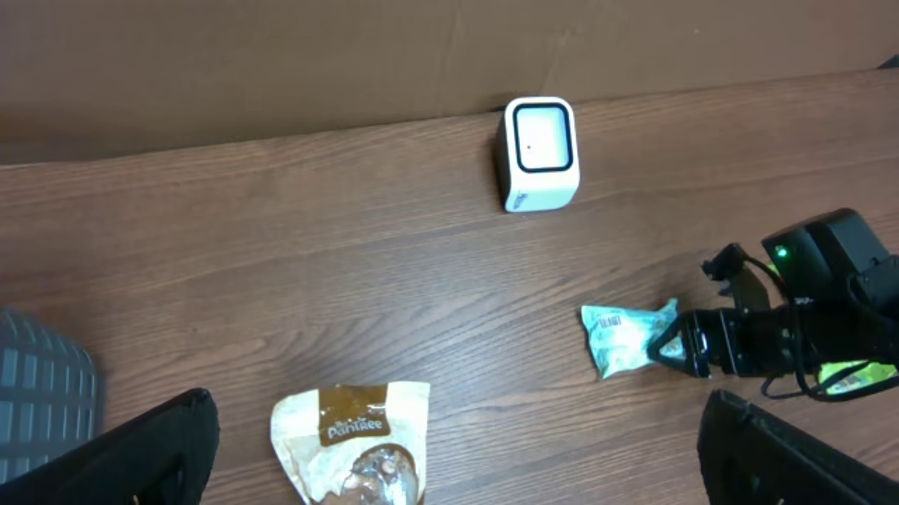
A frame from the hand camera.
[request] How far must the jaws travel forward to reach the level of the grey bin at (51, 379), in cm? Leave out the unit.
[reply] 20.7
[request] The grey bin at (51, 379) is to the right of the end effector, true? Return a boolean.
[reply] false
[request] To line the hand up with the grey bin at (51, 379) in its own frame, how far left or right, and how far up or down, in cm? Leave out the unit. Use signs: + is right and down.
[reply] [-32.0, 17.6]
